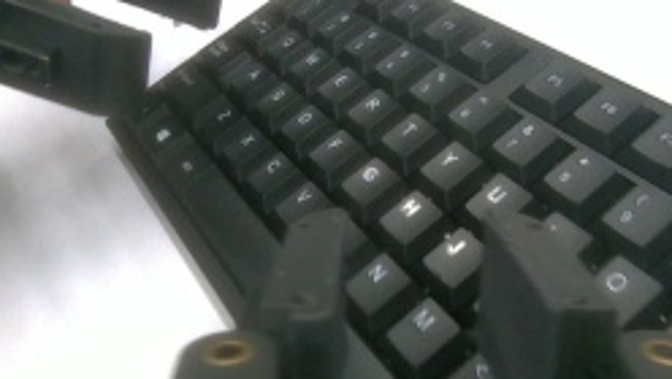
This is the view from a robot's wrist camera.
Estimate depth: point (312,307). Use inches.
3 in
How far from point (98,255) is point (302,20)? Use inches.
5 in
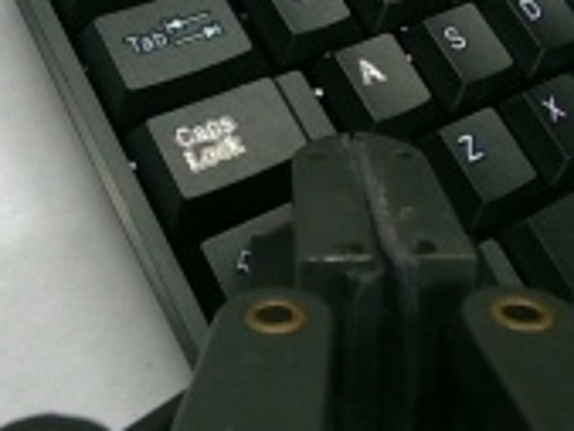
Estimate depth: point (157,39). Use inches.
4 in
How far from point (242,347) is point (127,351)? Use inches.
2 in
